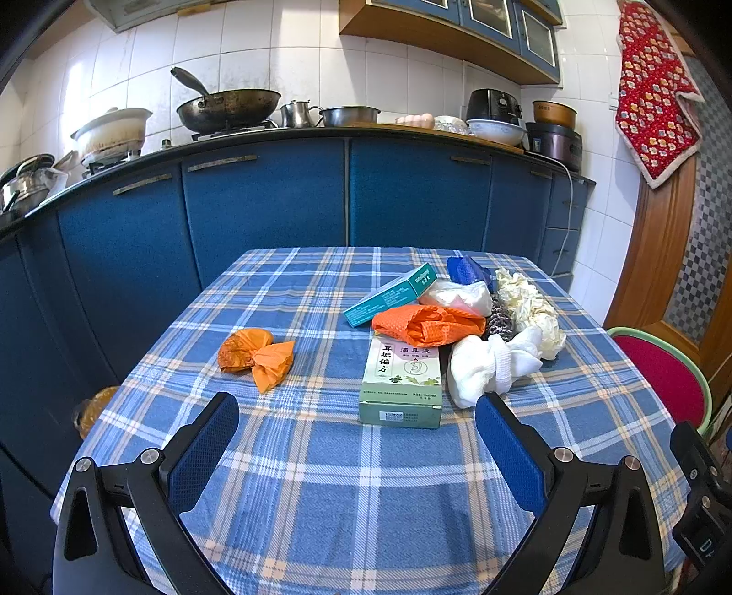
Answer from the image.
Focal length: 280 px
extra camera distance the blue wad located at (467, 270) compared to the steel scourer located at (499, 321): 1.7 inches
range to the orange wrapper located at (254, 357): 9.2 inches
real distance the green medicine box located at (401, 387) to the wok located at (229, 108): 30.7 inches
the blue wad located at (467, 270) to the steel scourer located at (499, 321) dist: 2.8 inches
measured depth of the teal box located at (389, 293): 9.9 inches
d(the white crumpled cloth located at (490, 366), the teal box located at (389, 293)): 4.3 inches
